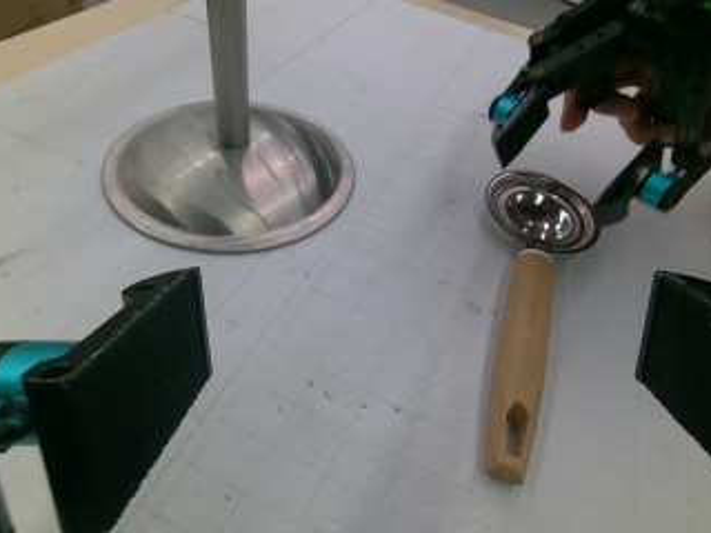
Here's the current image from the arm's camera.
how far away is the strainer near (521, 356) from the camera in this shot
about 21.4 cm
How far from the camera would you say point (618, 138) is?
about 39.5 cm
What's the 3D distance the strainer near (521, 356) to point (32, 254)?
about 23.7 cm
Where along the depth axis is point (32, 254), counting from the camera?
about 23.7 cm
